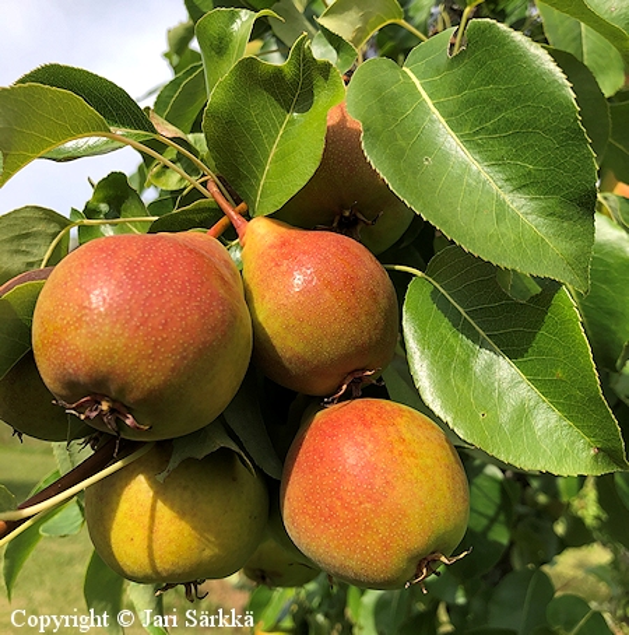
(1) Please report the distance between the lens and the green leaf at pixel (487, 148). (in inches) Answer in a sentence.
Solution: Along the camera's viewing axis, the green leaf at pixel (487, 148) is 11.3 in out.
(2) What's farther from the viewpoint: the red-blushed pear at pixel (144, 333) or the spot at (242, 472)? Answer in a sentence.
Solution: When the red-blushed pear at pixel (144, 333) and the spot at (242, 472) are compared by camera distance, the farther is the spot at (242, 472).
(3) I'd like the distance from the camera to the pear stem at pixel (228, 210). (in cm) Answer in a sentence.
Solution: Along the camera's viewing axis, the pear stem at pixel (228, 210) is 32.5 cm out.
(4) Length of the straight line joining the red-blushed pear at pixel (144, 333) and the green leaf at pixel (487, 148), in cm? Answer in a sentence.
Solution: A straight line from the red-blushed pear at pixel (144, 333) to the green leaf at pixel (487, 148) would be 10.7 cm long.
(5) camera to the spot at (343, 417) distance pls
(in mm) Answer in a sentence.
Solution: Along the camera's viewing axis, the spot at (343, 417) is 299 mm out.
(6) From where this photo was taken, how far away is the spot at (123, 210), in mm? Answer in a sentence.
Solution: From the viewpoint of this photo, the spot at (123, 210) is 397 mm away.
